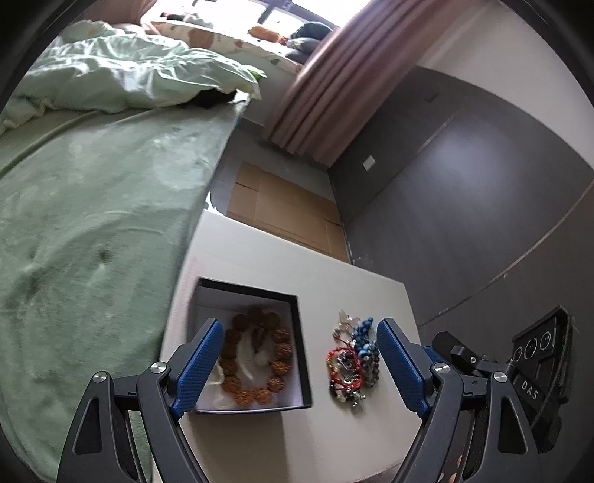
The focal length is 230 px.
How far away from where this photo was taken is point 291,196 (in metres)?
1.274

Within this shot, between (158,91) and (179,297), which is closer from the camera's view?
(179,297)

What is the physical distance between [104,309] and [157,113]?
45.4cm

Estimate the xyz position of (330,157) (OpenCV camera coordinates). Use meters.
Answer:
(0.241, -0.759, 1.599)

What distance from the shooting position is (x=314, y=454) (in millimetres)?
184

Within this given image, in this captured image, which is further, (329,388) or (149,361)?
(329,388)

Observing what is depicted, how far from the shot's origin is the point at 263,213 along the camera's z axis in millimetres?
1072

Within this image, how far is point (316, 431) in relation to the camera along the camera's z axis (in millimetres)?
205

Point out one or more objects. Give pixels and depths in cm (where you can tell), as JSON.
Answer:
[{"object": "green blanket", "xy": [93, 223]}, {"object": "white table", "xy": [356, 290], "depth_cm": 38.5}, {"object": "brown bead bracelet", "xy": [256, 362]}, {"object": "pink curtain", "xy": [334, 86], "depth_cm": 111.4}, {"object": "dark wall", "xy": [464, 186], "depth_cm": 68.9}]

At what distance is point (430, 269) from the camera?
76.8 cm

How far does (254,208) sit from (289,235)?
0.212 m

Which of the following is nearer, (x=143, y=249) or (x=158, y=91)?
(x=143, y=249)

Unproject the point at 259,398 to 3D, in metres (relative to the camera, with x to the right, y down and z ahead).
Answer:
(-0.036, 0.128, 0.179)

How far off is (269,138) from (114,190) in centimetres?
141.4

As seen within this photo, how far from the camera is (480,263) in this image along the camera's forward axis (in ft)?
1.914

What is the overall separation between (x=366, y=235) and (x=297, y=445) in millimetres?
1075

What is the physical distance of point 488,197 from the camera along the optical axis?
0.587m

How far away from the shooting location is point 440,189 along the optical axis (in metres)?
0.798
